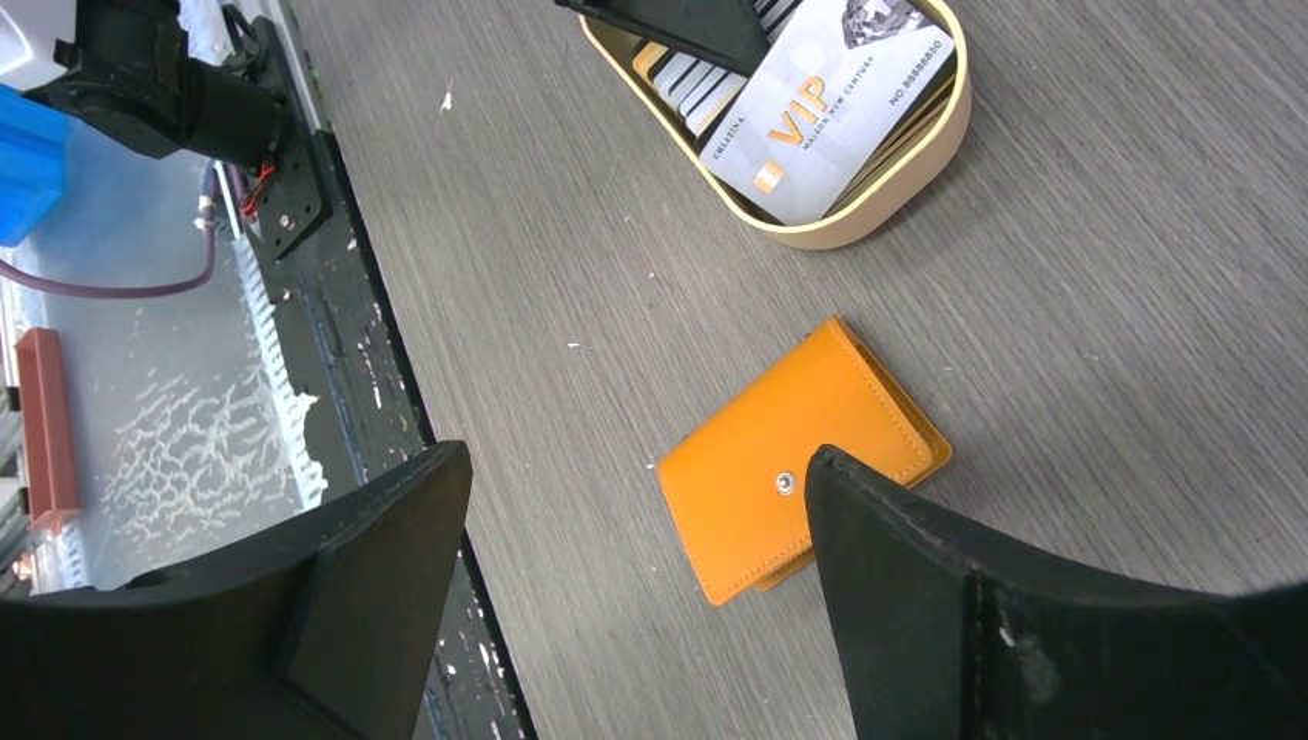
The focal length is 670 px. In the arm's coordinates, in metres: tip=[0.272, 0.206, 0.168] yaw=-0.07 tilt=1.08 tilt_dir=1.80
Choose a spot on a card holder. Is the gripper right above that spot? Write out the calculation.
Card holder: at (824, 400)
Going straight down, the gripper lands at: (815, 460)
Gap right in the picture ≈ 0.012 m
Gap up in the picture ≈ 0.024 m
Picture right, in the arm's axes = (cos(yaw), sin(yaw)) = (cos(-0.07), sin(-0.07)) = (0.998, -0.070)
Picture up, in the arm's axes = (-sin(yaw), cos(yaw)) = (0.070, 0.998)
Move = gap right × picture right + gap up × picture up = 0.012 × (0.998, -0.070) + 0.024 × (0.070, 0.998) = (0.014, 0.023) m
New position = tip + move = (0.272, 0.206) + (0.014, 0.023) = (0.286, 0.229) m
Length of the move = √(0.014² + 0.023²) = 0.027 m
Lined up (within 0.02 m)? 0.027 ≥ 0.02, so no
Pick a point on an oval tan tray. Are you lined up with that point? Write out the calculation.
Oval tan tray: at (824, 235)
Going straight down, the gripper lands at: (815, 460)
Gap right in the picture ≈ 0.017 m
Gap up in the picture ≈ 0.086 m
Picture right, in the arm's axes = (cos(yaw), sin(yaw)) = (cos(-0.07), sin(-0.07)) = (0.998, -0.070)
Picture up, in the arm's axes = (-sin(yaw), cos(yaw)) = (0.070, 0.998)
Move = gap right × picture right + gap up × picture up = 0.017 × (0.998, -0.070) + 0.086 × (0.070, 0.998) = (0.023, 0.085) m
New position = tip + move = (0.272, 0.206) + (0.023, 0.085) = (0.295, 0.291) m
Length of the move = √(0.023² + 0.085²) = 0.088 m
Lined up (within 0.02 m)? 0.088 ≥ 0.02, so no
